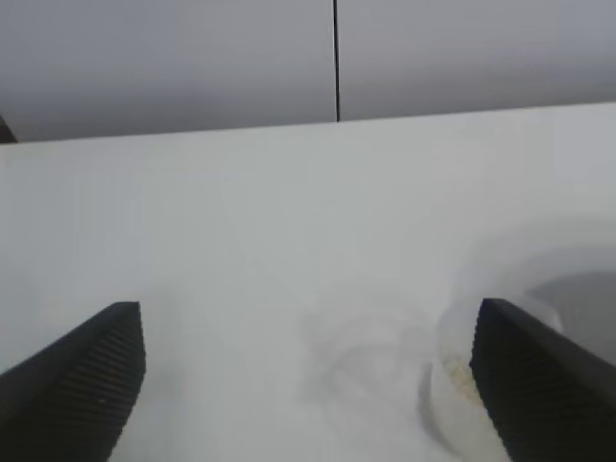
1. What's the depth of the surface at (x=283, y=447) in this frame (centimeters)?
28.0
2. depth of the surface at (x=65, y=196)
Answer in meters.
0.446
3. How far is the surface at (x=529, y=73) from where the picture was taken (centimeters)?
52.9
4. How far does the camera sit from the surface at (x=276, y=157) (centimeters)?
46.0
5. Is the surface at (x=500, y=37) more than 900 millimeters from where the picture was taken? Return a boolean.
false
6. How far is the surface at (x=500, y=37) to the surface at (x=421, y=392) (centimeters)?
36.5
